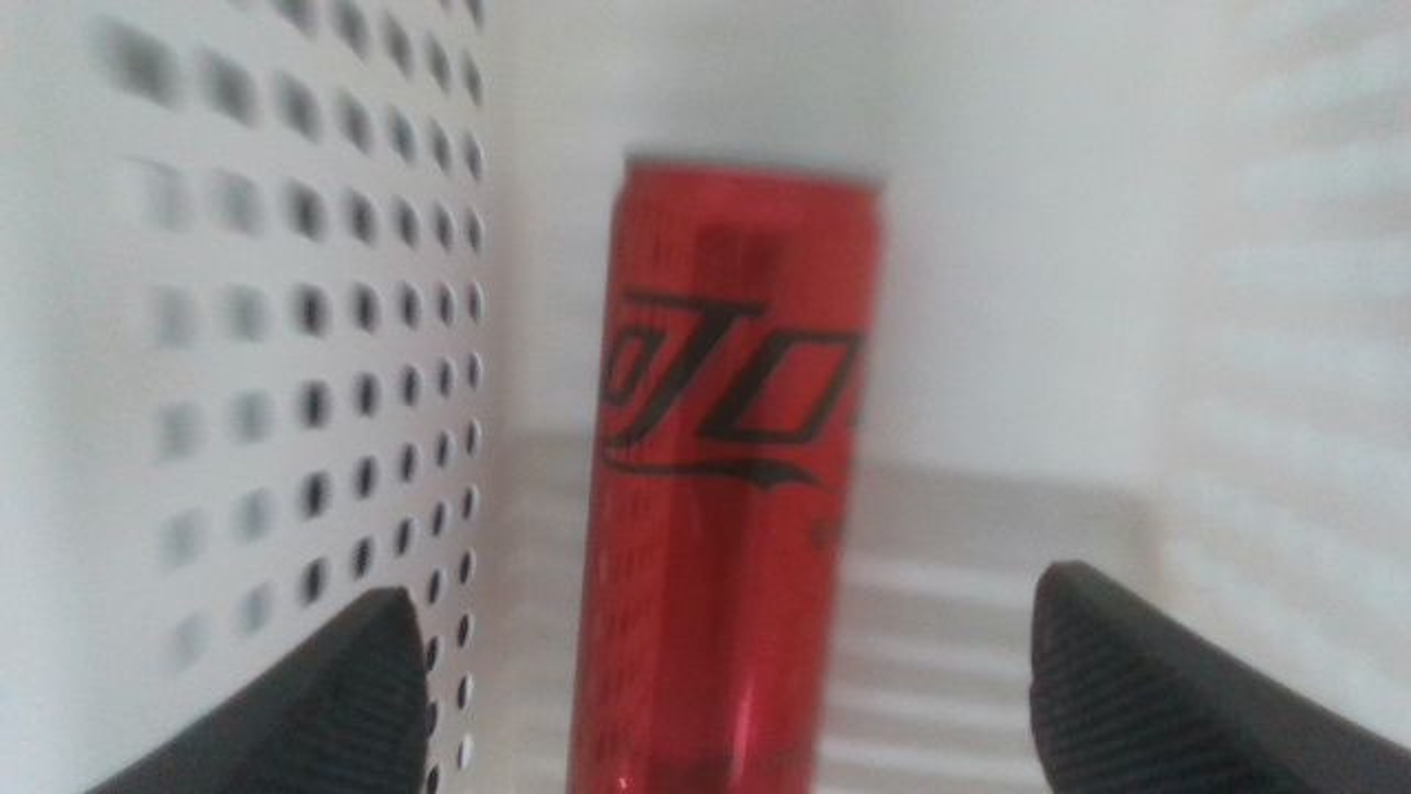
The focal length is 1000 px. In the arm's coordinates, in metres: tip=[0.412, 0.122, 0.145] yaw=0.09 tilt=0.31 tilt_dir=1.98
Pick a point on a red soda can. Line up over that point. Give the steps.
Red soda can: at (735, 451)
Spot straight below the gripper: (766, 532)
Offset right in the picture ≈ -0.005 m
Offset up in the picture ≈ 0.016 m
Picture right, in the arm's axes = (cos(yaw), sin(yaw)) = (cos(0.09), sin(0.09)) = (0.996, 0.090)
Picture up, in the arm's axes = (-sin(yaw), cos(yaw)) = (-0.090, 0.996)
Move = offset right * picture right + offset up * picture up = -0.005 * (0.996, 0.090) + 0.016 * (-0.090, 0.996) = (-0.006, 0.015) m
New position = tip + move = (0.412, 0.122) + (-0.006, 0.015) = (0.406, 0.137) m
Length of the move = sqrt((-0.006)^2 + 0.015^2) = 0.016 m
Lined up to begin with (within 0.02 m)? 0.016 < 0.02, so yes
